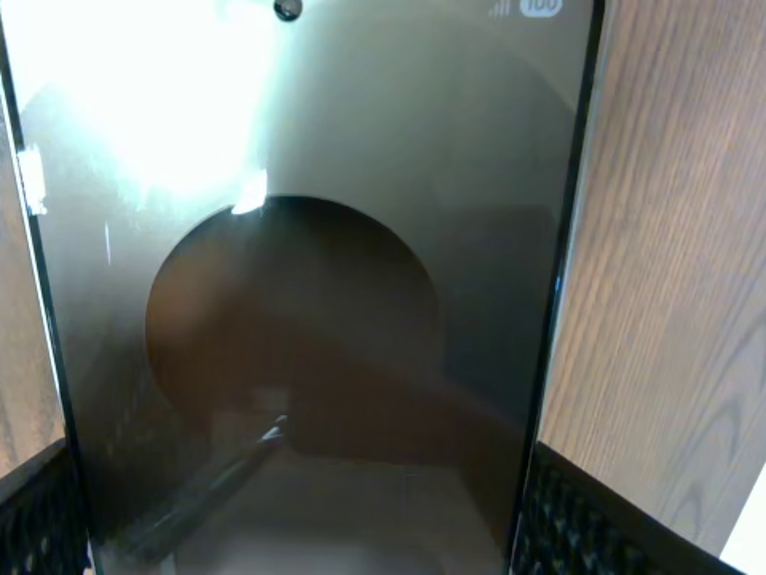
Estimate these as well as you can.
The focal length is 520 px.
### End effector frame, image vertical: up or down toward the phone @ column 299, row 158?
The answer is up.

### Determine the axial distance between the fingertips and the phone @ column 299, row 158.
0.9 centimetres from the fingertips.

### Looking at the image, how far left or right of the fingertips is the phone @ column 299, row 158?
Around 0.1 centimetres to the left.

